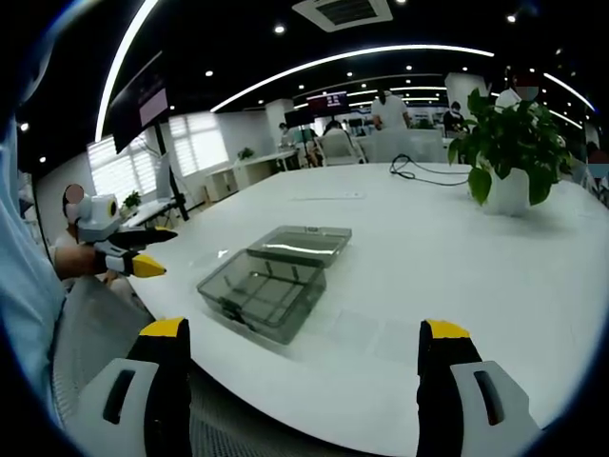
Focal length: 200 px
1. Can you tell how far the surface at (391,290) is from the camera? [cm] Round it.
25 centimetres.
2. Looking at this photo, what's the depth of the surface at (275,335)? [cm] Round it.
20 centimetres.
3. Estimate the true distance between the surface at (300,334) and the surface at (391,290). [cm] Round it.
13 centimetres.
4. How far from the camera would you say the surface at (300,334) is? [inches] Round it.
9 inches.
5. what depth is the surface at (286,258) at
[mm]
302 millimetres.
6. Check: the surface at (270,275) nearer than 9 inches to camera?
Nope.
